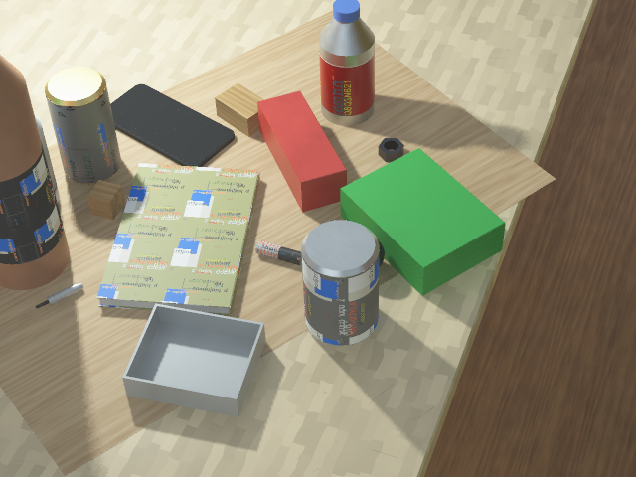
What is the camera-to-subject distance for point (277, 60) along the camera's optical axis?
1521 mm

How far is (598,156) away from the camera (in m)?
2.305

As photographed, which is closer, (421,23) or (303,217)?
(303,217)

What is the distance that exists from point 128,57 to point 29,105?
40.6 cm

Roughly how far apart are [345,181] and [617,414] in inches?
31.36

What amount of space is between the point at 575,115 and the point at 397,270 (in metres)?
1.224

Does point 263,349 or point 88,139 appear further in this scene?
point 88,139

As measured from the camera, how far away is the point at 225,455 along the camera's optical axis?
1.123m

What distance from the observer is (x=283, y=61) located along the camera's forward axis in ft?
4.985

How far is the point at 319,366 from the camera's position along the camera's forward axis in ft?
3.907

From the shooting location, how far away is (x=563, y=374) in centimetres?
195.7

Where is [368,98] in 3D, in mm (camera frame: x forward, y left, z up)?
(1416, -58, 162)

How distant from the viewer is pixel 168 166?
4.502 feet

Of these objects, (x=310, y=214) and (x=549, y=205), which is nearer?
(x=310, y=214)

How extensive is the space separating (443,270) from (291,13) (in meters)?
0.503

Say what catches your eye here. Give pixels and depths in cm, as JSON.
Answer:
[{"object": "can", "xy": [83, 124], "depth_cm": 130.8}, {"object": "box", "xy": [423, 220], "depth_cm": 126.2}]

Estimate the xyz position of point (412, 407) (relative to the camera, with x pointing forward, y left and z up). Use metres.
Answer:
(1.154, -0.090, -0.160)

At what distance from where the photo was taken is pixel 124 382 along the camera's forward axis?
115.6 cm
